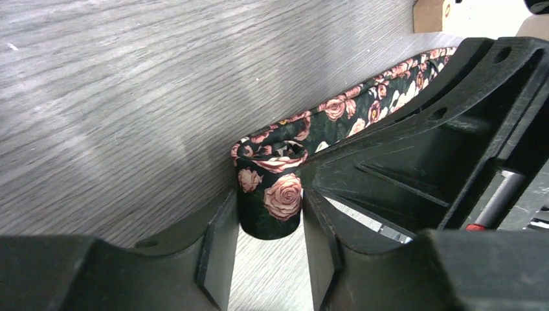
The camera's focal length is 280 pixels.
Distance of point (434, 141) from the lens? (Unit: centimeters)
around 13.5 centimeters
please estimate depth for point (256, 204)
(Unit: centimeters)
around 12.8 centimeters
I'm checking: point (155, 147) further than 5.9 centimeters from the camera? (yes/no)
yes
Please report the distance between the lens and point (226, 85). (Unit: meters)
around 0.136 meters
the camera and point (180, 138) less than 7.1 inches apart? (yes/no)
yes
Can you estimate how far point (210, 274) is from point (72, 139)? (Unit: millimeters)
around 64 millimeters
